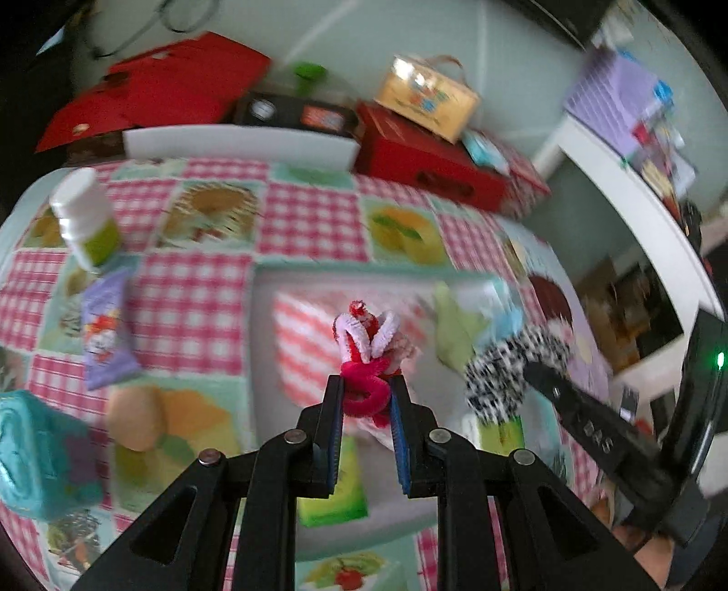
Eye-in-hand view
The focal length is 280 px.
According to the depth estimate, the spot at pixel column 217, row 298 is 0.22 m from the camera.
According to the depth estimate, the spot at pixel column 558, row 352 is 0.17 m from the camera.
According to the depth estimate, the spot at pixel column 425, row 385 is 0.24 m from the camera.
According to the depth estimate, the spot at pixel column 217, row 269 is 0.24 m from the camera.
